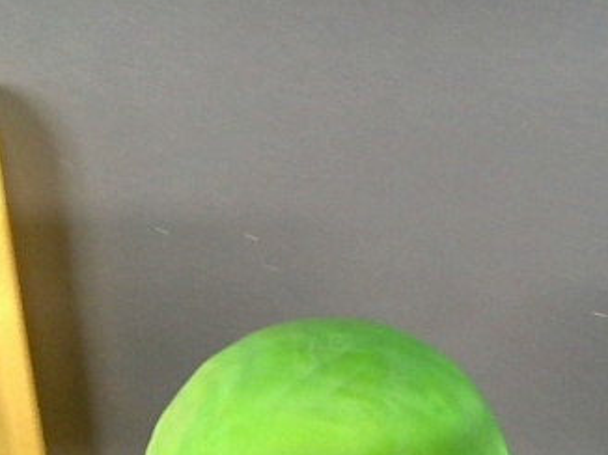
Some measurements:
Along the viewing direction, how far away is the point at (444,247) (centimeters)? ~33.0 cm
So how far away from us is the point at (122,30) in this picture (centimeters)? ~33.2 cm
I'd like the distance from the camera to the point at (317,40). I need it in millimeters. ~320 mm
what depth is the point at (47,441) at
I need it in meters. ~0.380 m
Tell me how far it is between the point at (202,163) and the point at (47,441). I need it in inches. ~6.7 in
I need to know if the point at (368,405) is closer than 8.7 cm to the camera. no
